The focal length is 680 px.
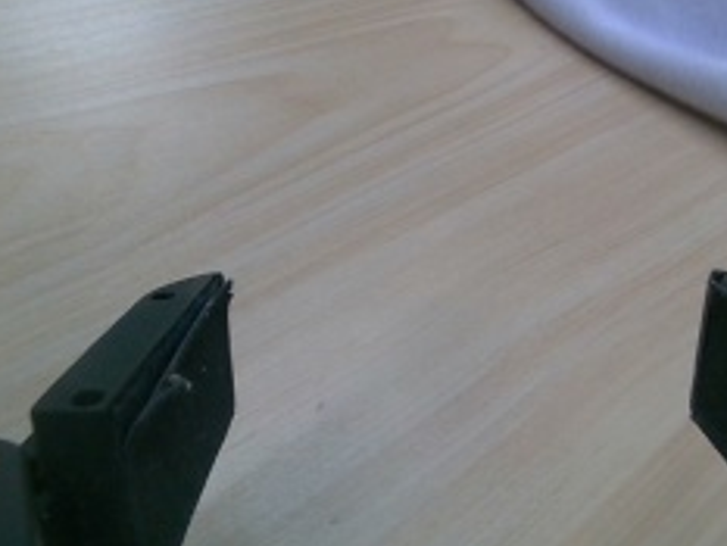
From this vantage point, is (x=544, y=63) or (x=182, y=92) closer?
(x=182, y=92)

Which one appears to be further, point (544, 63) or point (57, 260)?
point (544, 63)

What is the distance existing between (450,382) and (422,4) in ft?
0.513

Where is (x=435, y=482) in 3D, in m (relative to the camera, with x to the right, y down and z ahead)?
(0.016, 0.045, 0.147)

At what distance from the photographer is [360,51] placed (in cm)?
22.9

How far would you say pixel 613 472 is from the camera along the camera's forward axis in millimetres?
156

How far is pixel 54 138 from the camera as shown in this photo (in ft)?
0.596

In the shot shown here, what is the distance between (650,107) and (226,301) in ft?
0.677

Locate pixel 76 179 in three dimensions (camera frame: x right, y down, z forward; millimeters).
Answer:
(-73, -24, 175)

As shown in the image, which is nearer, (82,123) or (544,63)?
(82,123)

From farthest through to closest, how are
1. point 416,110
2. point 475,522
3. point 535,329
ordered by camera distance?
point 416,110 > point 535,329 > point 475,522

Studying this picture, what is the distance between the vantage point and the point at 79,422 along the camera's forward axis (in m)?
0.065

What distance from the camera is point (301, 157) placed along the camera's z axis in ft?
0.640

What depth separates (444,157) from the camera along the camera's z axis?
0.207 meters

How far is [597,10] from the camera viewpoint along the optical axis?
26.2 cm

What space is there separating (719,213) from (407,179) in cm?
10.7

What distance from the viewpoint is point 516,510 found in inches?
5.75

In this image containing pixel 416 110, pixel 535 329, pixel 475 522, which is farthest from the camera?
pixel 416 110

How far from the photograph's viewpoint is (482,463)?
0.151 meters

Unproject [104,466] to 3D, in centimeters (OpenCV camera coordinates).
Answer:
(-2.5, 1.8, 6.6)

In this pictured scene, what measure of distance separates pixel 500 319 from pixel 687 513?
63 millimetres

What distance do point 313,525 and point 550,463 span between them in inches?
2.22
